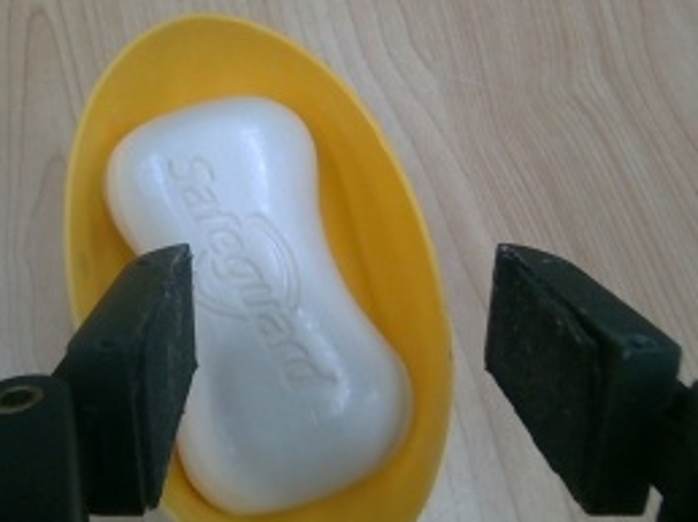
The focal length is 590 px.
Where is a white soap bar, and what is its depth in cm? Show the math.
Position in the image: (298, 401)
Opposite edges: (204, 103), (316, 496)
Size in pixels = sqrt((316 - 204)**2 + (496 - 103)**2) = 409 px
Real size ~ 8.8 cm
Depth = focal length * real size / size in pixels = 590 * 8.8 / 409 = 12.7 cm
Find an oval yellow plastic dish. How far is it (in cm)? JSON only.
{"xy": [204, 58], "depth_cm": 14.1}
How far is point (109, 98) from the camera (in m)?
0.132
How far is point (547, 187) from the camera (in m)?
0.191
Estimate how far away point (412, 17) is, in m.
0.209
